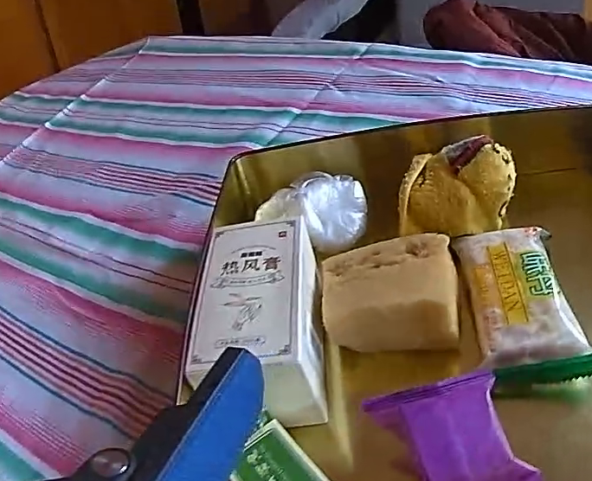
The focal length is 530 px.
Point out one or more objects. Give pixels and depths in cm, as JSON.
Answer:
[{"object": "wrapped snack bar", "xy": [523, 303], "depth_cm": 24.0}, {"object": "yellow knitted toy", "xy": [460, 180], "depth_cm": 29.5}, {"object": "purple sachet", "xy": [460, 456], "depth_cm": 18.4}, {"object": "white medicine box", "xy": [255, 303], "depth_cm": 24.3}, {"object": "sponge cake slice", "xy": [387, 303], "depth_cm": 24.7}]

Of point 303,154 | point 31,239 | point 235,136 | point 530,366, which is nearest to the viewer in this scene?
point 530,366

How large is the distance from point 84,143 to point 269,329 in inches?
15.84

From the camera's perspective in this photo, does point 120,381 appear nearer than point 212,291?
No

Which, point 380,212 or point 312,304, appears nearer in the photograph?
point 312,304

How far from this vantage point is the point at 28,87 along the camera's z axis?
0.714 metres

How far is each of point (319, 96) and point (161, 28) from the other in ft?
2.588

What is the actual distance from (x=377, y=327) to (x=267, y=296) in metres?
0.055

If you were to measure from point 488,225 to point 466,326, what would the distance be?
7.0 centimetres

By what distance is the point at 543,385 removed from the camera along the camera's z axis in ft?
0.756

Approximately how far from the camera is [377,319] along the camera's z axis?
24.9 cm

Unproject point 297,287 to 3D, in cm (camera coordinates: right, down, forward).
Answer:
(0.0, 2.2, 24.5)

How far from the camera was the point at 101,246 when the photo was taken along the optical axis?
1.287 feet

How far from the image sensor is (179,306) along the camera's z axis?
1.084 feet

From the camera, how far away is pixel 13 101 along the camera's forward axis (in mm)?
686

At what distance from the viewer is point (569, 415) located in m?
0.214

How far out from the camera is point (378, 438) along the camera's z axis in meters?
0.233

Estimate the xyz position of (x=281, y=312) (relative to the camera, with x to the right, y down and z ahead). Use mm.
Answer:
(-7, 32, 235)
